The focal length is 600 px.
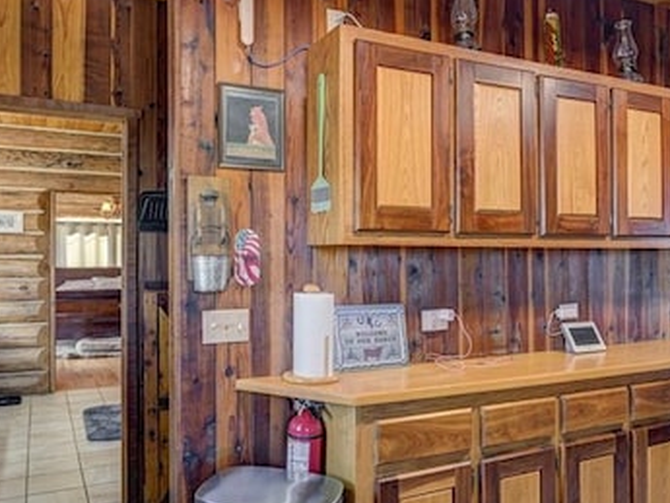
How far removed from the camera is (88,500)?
353 centimetres

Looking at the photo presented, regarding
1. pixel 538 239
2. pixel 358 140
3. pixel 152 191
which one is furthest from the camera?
pixel 152 191

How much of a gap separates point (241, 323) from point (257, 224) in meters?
0.38

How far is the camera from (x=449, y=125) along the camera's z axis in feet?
7.84

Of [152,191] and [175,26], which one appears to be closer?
[175,26]

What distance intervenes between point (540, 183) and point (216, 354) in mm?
1546

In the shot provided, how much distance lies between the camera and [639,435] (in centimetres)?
270

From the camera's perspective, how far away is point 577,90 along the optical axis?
2743mm

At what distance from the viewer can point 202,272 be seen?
7.05ft

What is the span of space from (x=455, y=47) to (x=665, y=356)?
171cm

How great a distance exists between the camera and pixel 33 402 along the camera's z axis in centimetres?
585

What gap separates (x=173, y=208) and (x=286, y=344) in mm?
679

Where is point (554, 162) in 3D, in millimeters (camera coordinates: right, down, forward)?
(959, -395, 2683)

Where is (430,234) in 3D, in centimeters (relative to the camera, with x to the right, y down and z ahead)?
(36, -7, 235)

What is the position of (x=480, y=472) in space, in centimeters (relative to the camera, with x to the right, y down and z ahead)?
(53, 82, 228)

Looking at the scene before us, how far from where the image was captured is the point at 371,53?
7.23ft

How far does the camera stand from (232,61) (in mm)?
2279

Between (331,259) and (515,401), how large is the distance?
897 mm

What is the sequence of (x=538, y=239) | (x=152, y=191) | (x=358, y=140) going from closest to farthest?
1. (x=358, y=140)
2. (x=538, y=239)
3. (x=152, y=191)

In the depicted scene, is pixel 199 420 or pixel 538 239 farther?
pixel 538 239

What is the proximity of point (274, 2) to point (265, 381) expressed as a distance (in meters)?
1.48

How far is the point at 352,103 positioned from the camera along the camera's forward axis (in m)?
2.17

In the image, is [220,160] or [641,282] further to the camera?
[641,282]
